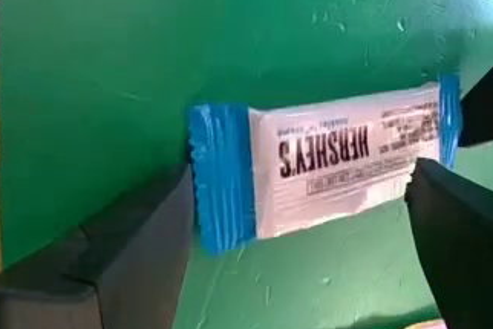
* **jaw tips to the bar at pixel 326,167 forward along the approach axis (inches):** 0.6
